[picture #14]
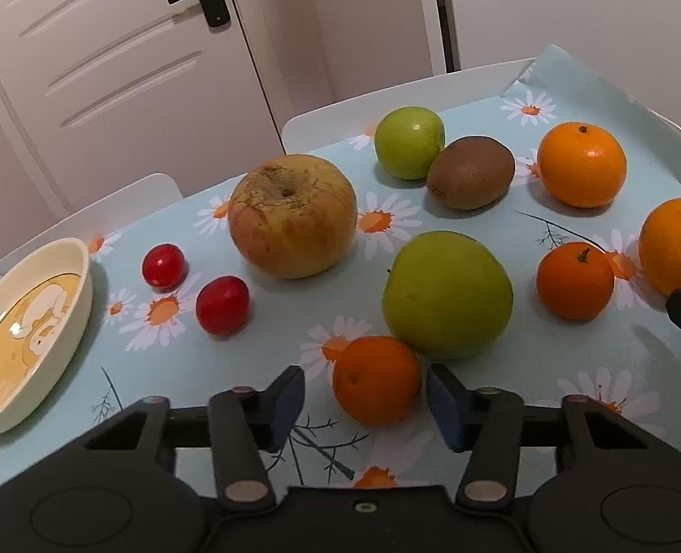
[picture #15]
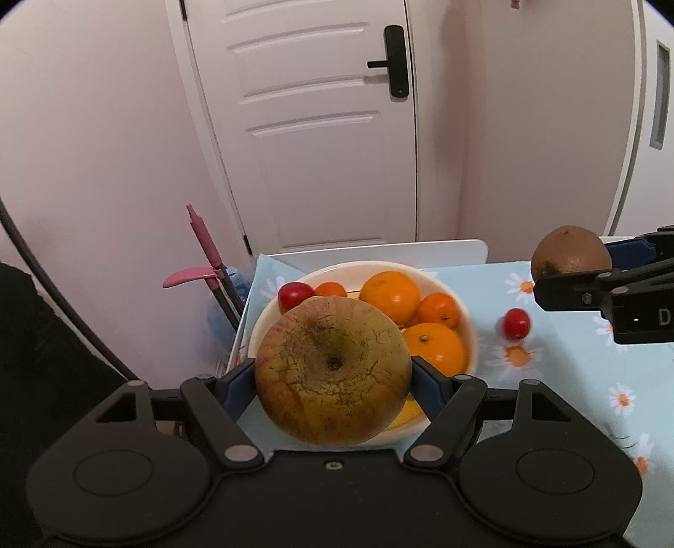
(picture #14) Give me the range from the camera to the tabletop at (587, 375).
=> 15.4 centimeters
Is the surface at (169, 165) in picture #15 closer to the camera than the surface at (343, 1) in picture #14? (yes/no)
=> no
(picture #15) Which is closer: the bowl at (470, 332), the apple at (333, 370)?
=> the apple
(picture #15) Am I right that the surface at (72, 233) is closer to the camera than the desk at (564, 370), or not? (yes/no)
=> no
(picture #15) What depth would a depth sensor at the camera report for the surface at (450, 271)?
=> 36.4 centimeters
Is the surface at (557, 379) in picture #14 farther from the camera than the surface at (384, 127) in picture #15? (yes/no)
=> no
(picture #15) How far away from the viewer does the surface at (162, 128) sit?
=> 81.6 centimeters
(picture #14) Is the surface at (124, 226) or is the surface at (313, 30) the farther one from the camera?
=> the surface at (313, 30)
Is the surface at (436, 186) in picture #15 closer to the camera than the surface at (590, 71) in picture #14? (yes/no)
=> no
